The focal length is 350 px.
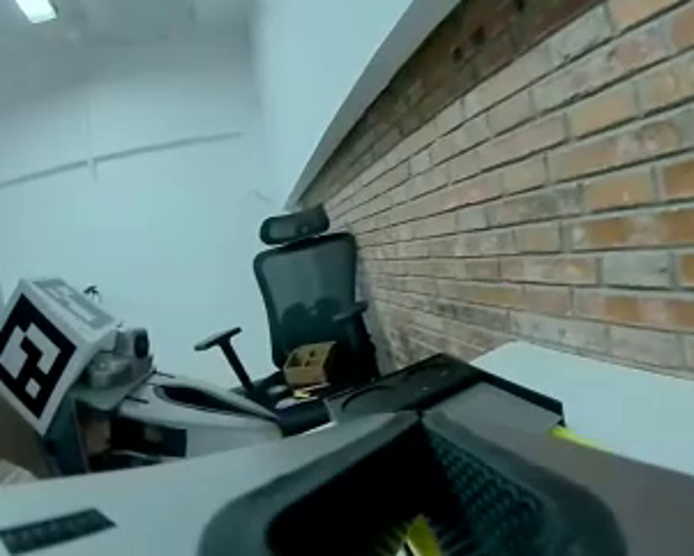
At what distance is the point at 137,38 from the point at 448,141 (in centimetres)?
309.1

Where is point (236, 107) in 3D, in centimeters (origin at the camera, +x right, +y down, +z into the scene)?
(-95.1, -135.3, 268.6)

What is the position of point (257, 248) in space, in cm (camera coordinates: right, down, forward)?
(-70.7, -22.6, 278.3)

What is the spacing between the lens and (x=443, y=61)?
2.132 ft

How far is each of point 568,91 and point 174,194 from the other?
2782mm

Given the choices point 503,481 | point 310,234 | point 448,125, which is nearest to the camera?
point 503,481

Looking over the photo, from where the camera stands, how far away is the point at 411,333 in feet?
4.040

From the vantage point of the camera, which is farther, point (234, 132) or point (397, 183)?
point (234, 132)

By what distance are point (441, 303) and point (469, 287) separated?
0.162m

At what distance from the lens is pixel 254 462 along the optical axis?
8.4 cm

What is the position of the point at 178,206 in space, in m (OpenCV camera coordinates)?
(-1.297, -0.514, 2.622)

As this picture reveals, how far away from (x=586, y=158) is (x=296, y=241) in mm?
1351

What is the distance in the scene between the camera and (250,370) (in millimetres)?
2770

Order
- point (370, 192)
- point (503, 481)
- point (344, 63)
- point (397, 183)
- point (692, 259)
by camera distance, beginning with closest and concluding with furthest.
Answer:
1. point (503, 481)
2. point (692, 259)
3. point (344, 63)
4. point (397, 183)
5. point (370, 192)

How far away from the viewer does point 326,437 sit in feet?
0.331

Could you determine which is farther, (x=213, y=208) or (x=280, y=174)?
(x=213, y=208)

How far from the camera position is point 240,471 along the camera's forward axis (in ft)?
0.261

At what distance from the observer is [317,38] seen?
3.298 feet

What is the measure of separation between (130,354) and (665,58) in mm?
594

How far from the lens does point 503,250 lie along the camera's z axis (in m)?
0.641

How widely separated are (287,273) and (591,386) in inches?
53.36

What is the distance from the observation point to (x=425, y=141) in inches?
31.89

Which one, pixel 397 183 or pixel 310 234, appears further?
pixel 310 234
